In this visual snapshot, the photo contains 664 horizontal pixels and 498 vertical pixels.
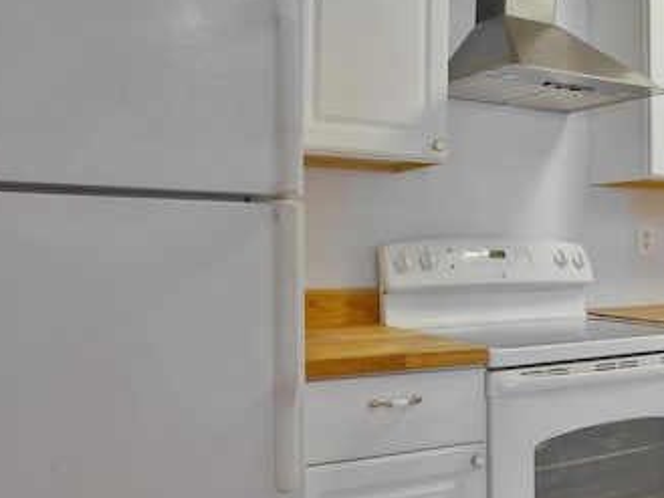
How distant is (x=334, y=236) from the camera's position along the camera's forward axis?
2.08m

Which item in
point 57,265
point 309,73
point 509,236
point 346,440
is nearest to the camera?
point 57,265

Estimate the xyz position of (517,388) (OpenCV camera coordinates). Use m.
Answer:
(0.44, 0.33, 1.57)

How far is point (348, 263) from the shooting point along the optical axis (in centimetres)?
209

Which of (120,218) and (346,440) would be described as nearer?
(120,218)

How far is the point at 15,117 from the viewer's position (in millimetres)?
1122

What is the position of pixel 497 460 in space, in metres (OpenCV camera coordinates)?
(0.39, 0.50, 1.57)

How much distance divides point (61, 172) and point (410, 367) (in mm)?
781

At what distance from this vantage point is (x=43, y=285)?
113 cm

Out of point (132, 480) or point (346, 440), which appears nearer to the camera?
point (132, 480)

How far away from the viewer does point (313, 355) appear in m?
1.47

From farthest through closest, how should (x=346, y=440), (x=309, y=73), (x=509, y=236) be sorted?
(x=509, y=236), (x=309, y=73), (x=346, y=440)

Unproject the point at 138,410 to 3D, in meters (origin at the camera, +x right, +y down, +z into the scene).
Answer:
(-0.31, 0.26, 1.18)

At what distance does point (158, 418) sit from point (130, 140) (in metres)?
0.46

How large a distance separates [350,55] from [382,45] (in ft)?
0.33

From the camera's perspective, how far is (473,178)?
2.26 metres

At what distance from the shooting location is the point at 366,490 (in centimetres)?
148

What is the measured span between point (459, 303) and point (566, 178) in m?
0.68

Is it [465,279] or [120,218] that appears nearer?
[120,218]

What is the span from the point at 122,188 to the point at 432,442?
33.3 inches

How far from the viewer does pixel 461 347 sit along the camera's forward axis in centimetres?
157

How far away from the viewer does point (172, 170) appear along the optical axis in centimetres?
119

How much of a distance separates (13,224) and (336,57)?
970 mm
